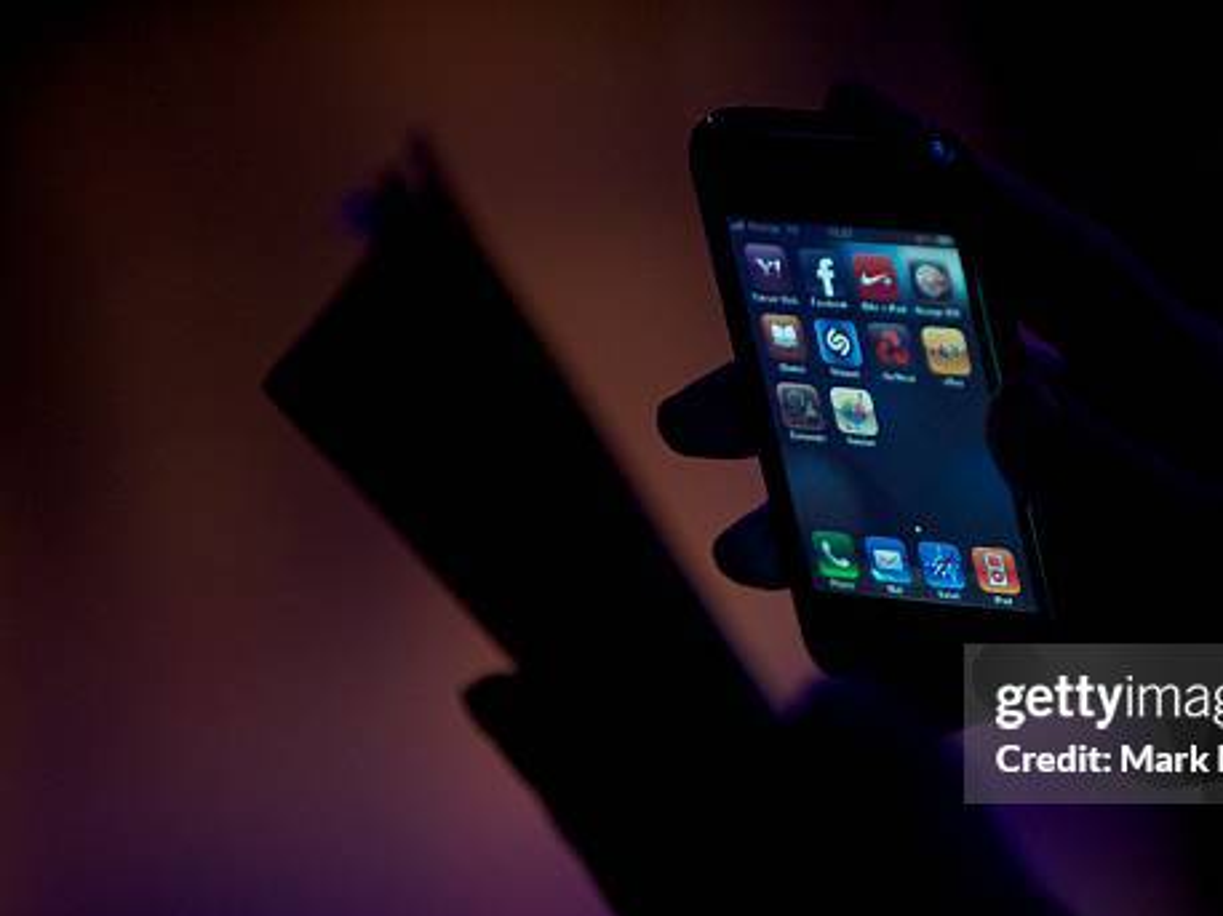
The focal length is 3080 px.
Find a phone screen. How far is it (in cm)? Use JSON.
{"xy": [885, 412], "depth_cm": 57.6}
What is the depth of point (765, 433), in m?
0.594
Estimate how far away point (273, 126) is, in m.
0.653
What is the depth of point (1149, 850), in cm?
63.2
